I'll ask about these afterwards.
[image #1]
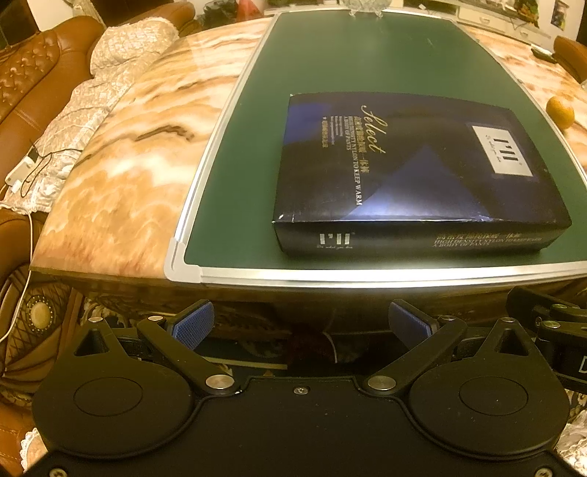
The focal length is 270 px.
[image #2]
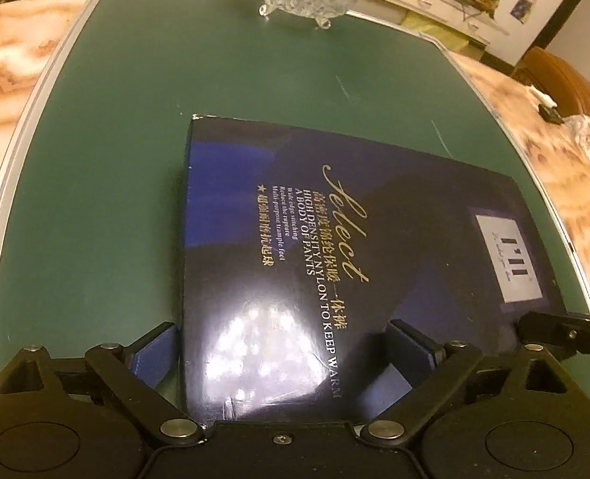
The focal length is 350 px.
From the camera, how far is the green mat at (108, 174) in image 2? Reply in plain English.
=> The camera sees the green mat at (108, 174) in image 2 at a depth of 19.8 centimeters.
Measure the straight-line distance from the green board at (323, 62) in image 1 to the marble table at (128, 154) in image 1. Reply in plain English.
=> distance from the green board at (323, 62) in image 1 to the marble table at (128, 154) in image 1 is roughly 36.8 centimeters
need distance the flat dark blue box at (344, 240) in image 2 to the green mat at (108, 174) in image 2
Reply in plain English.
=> A string stretched from the flat dark blue box at (344, 240) in image 2 to the green mat at (108, 174) in image 2 would measure 15.1 centimeters.
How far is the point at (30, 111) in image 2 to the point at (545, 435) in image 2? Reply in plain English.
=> The real-world distance between the point at (30, 111) in image 2 and the point at (545, 435) in image 2 is approximately 32.3 centimeters.
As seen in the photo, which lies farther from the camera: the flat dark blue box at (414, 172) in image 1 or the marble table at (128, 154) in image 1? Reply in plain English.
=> Ranking the flat dark blue box at (414, 172) in image 1 and the marble table at (128, 154) in image 1 by depth, the farther comes out as the marble table.
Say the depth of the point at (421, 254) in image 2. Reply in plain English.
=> From the lens, the point at (421, 254) in image 2 is about 18.0 centimeters away.
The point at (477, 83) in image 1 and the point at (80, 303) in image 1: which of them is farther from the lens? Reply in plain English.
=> Measured from the camera, the farther of the point at (477, 83) in image 1 and the point at (80, 303) in image 1 is the point at (80, 303) in image 1.
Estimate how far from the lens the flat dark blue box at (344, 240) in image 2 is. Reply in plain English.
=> Looking through the camera, the flat dark blue box at (344, 240) in image 2 is about 16.8 centimeters away.
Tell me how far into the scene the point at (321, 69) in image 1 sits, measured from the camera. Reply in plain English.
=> The image puts the point at (321, 69) in image 1 at a depth of 39.9 centimeters.
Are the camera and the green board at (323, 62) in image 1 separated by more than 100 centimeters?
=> No
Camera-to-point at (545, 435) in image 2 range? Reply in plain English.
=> The point at (545, 435) in image 2 sits 4.8 centimeters from the camera.
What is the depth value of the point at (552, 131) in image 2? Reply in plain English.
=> The distance from the camera to the point at (552, 131) in image 2 is 60.1 centimeters.
